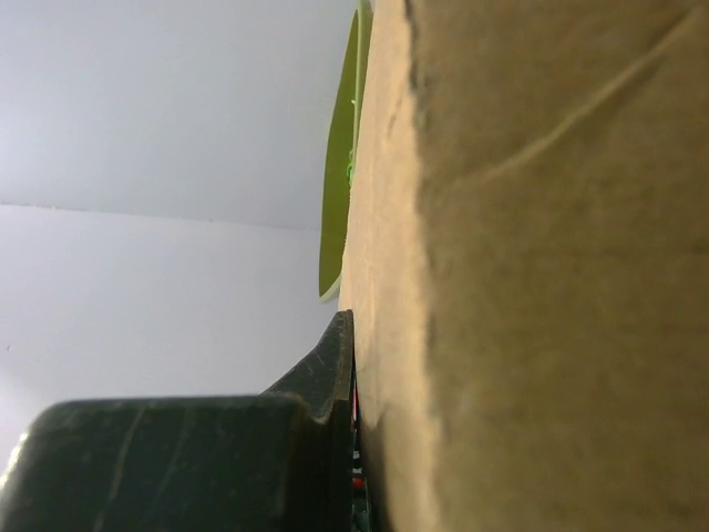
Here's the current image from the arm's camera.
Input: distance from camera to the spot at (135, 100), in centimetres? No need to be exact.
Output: About 62 centimetres from the camera.
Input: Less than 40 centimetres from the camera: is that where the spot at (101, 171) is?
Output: no
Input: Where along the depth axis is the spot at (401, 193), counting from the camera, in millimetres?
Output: It's about 60 millimetres away.
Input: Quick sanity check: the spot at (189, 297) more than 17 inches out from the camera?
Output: yes
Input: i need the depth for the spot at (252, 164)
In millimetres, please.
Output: About 748 millimetres from the camera.
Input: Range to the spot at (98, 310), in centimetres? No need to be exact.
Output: It's roughly 79 centimetres from the lens.
